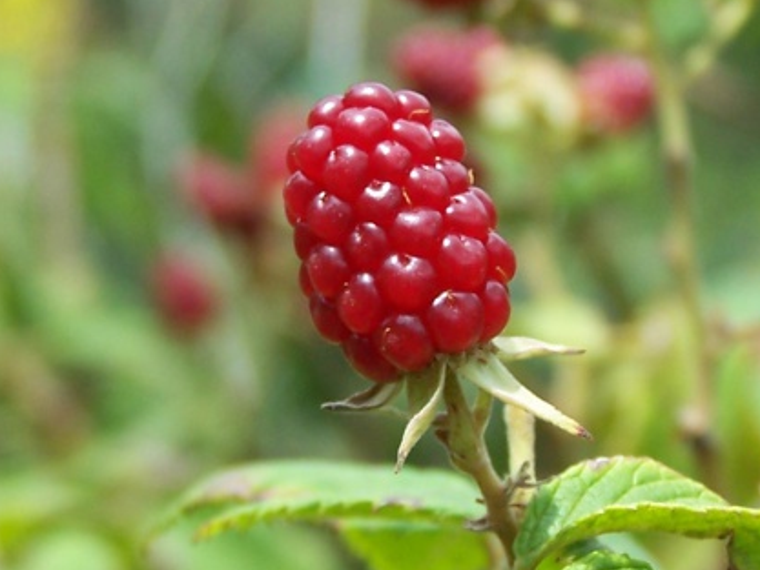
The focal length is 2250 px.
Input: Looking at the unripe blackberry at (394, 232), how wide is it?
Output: 1.5 centimetres
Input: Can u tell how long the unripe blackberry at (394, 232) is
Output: 2.2 centimetres
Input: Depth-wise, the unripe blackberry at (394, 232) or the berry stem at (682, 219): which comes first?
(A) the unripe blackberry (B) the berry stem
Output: (A) the unripe blackberry
